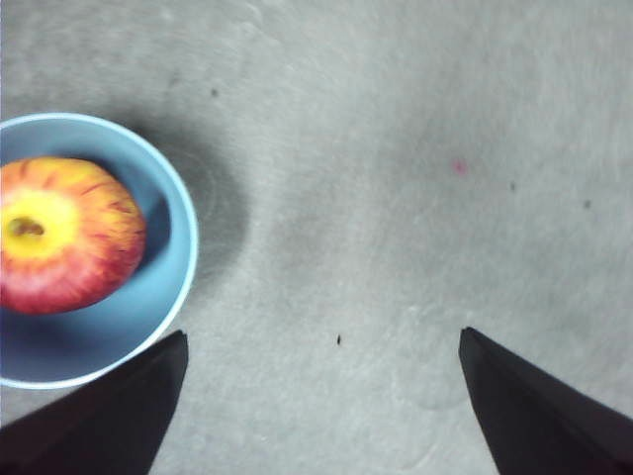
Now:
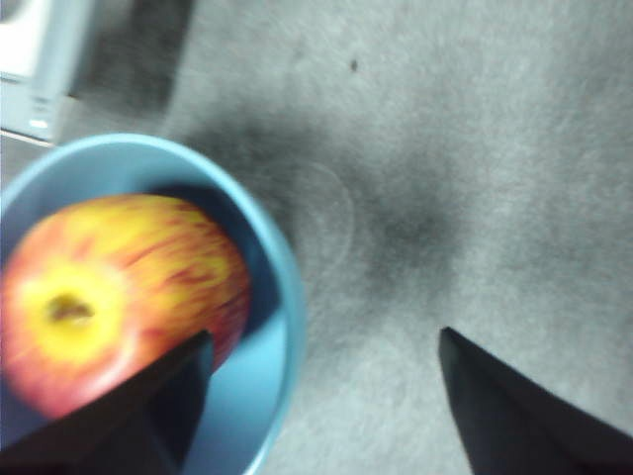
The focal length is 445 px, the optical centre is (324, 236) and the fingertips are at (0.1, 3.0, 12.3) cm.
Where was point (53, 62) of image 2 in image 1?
out of view
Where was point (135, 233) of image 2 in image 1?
[85, 174]
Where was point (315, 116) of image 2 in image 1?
[186, 122]
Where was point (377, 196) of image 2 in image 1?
[231, 176]
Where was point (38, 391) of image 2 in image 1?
[5, 284]
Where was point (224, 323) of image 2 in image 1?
[136, 244]
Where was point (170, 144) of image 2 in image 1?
[106, 122]
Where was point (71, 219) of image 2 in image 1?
[33, 165]
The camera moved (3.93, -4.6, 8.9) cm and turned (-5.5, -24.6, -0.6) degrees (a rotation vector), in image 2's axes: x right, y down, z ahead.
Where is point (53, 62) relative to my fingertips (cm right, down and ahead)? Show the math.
Match in image 1: out of view, so can't triangulate
Depth by eye ≈ 16.8 cm
Right of the camera = (x - centre x) · depth / focal length = (53 - 324) · 16.8 / 445 = -10.2 cm
Down from the camera = (y - centre y) · depth / focal length = (62 - 236) · 16.8 / 445 = -6.6 cm
From the fingertips = (right, down, depth) - fingertips = (-10.2, -6.6, 16.8) - (0.1, 3.0, 12.3) = (-10.3, -9.6, 4.5) cm
Would the fingertips close on that exact spot? no
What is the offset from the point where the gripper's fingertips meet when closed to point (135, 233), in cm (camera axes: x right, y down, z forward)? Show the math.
Match in image 1: (85, 174)
Lens distortion: small
Corrected for the turn = (85, 174) rotated by (5.5, 24.6, 0.6) degrees = (295, 138)
Disparity in x = 295 - 135 = 160 px
Pixels from centre = 295 - 324 = -29 px
Depth = (focal length · move right - pixels from centre · move ahead) / disparity = (445 · 3.93 - (-29) · 8.9) / 160 = (1748.85 - (-258.1)) / 160 = 2006.95 / 160 = 12.5 cm
Right of the camera = (x - centre x) · depth / focal length = (135 - 324) · 12.5 / 445 = -5.3 cm
Down from the camera = (y - centre y) · depth / focal length = (233 - 236) · 12.5 / 445 = -0.1 cm
From the fingertips = (right, down, depth) - fingertips = (-5.3, -0.1, 12.5) - (0.1, 3.0, 12.3) = (-5.4, -3.1, 0.2) cm
Would the fingertips close on that exact spot? no
